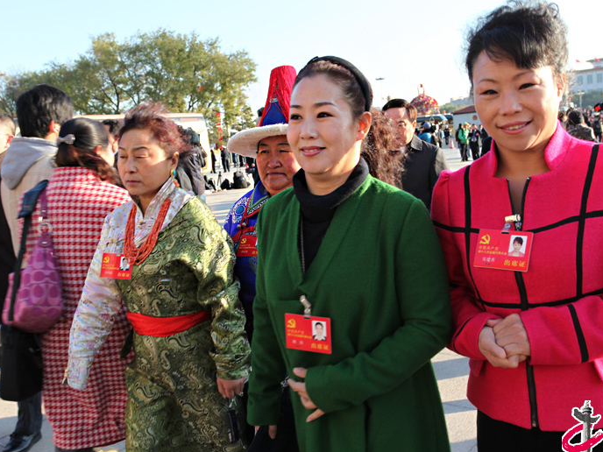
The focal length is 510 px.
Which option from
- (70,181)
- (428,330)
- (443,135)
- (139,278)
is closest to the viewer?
(428,330)

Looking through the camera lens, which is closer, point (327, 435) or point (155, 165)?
point (327, 435)

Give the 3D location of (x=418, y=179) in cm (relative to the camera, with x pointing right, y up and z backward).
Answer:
(96, 39, -421)

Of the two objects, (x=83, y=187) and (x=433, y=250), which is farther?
(x=83, y=187)

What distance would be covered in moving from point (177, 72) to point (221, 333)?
43.6 meters

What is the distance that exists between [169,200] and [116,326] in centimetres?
70

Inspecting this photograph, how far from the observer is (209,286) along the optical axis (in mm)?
2146

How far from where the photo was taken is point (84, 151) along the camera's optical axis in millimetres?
2590

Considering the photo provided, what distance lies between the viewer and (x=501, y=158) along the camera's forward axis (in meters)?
1.55

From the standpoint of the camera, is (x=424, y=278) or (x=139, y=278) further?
(x=139, y=278)

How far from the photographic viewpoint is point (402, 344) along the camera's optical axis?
1.42 m

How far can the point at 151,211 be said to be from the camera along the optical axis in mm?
2230

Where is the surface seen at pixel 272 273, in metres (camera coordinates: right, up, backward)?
(-0.09, -0.15, -1.63)

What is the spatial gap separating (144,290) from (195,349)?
34cm

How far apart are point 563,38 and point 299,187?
88 cm

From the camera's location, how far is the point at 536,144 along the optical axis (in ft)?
4.71

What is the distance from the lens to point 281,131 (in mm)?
2307

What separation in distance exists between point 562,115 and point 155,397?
1071cm

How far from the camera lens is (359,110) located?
1.63m

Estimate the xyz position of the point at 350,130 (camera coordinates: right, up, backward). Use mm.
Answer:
(151, 295, -1587)

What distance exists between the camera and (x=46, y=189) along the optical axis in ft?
8.32

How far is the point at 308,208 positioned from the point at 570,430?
0.94 m

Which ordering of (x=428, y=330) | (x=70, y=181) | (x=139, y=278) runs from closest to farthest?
(x=428, y=330)
(x=139, y=278)
(x=70, y=181)
